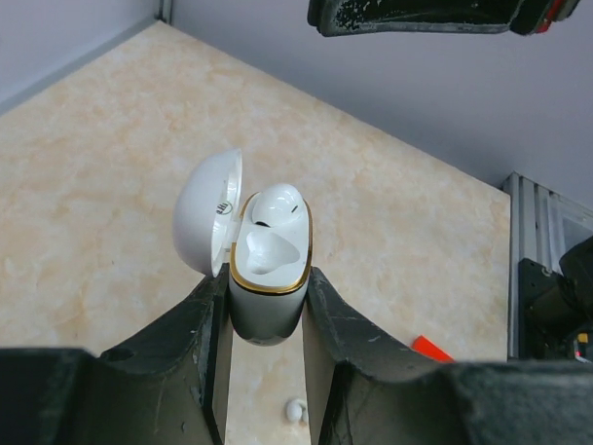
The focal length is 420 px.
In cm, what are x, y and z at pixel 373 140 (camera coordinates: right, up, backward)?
(13.0, 14.0, -73.2)

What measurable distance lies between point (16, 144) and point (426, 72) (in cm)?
63.5

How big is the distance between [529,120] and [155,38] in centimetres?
65.5

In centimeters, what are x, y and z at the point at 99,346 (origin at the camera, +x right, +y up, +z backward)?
(-18.6, -11.7, -38.3)

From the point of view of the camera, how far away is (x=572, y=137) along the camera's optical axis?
727 mm

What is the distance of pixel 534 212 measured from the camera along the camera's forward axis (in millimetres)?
740

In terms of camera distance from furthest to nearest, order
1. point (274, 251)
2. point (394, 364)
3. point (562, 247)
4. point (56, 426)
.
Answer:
point (562, 247) > point (274, 251) > point (394, 364) > point (56, 426)

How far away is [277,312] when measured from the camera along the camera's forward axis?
113 millimetres

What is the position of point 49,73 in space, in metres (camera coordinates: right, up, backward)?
(-0.369, 0.222, -0.597)

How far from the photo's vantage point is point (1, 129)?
498 millimetres

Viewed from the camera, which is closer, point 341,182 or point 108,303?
point 108,303

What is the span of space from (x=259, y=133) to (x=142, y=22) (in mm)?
345

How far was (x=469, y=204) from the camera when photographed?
27.63 inches

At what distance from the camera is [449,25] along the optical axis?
159 mm

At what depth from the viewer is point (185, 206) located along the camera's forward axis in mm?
111

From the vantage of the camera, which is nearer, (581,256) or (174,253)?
(174,253)

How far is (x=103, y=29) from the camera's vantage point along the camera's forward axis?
2.237ft

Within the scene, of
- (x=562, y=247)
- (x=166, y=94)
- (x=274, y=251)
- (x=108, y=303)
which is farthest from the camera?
(x=562, y=247)

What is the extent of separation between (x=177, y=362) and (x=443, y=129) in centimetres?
80.2

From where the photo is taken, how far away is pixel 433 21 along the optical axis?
155 mm

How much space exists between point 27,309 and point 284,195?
1.220 ft

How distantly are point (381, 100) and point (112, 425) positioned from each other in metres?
0.809

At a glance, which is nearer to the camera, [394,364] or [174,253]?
[394,364]
